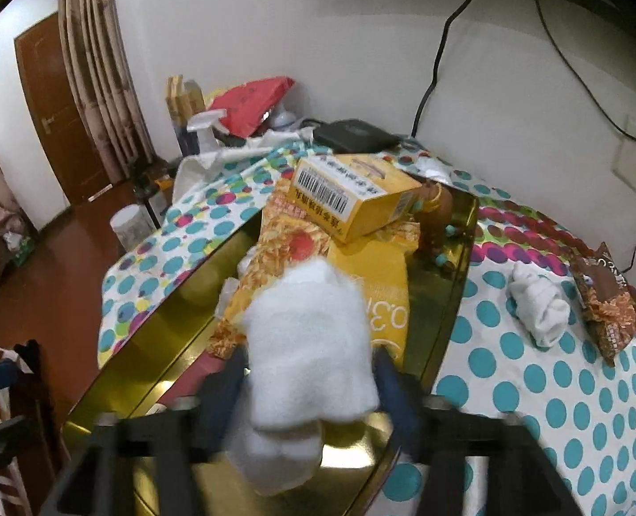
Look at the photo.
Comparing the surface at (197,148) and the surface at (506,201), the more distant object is the surface at (197,148).
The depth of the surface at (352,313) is 11.1 centimetres.
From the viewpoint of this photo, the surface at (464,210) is 22.5 centimetres away.
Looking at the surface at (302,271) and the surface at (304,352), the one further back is the surface at (302,271).
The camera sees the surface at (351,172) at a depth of 16.0 centimetres.
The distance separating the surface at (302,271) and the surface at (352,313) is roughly 3.0 centimetres.
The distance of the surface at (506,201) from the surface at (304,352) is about 35.7 centimetres.
